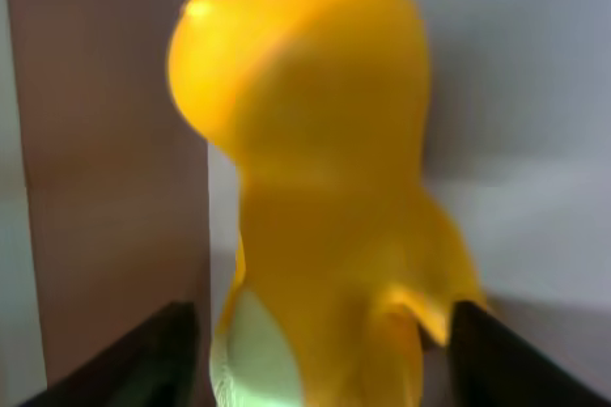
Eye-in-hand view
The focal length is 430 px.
Prompt: How far is the orange toy seen at 300,62 from me, looking through this camera?
Response: 8.2 centimeters

Prompt: In the wrist image, what vertical offset does the orange toy seen at 300,62 have from the end effector's pointing axis?
Response: 5.6 centimeters up

Prompt: How far must the arm move sideways so the gripper is aligned with the orange toy seen at 300,62?
Response: 0.3 centimeters left

